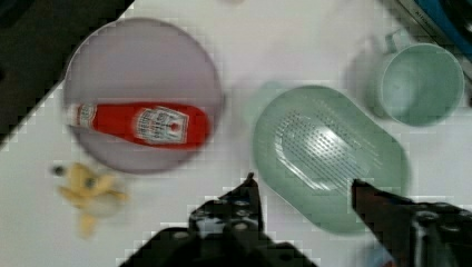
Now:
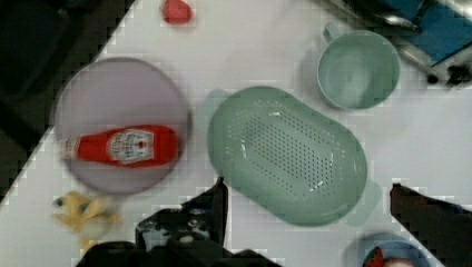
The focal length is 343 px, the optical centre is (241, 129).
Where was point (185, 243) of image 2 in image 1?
on the gripper
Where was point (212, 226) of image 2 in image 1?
on the gripper
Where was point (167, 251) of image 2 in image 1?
on the gripper
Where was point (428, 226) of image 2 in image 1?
on the gripper
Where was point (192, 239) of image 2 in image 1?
on the gripper
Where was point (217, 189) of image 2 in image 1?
on the gripper
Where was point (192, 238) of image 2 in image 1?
on the gripper
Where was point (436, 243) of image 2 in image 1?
on the gripper
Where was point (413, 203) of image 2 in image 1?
on the gripper
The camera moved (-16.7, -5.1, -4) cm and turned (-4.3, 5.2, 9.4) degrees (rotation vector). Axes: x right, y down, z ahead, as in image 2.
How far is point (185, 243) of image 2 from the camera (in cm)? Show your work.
Same point in image 1: it moves with the camera, so can't triangulate
Depth by eye ~ 9.9 cm
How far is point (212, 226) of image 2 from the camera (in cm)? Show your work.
Same point in image 1: it moves with the camera, so can't triangulate
Depth by eye ~ 11.4 cm
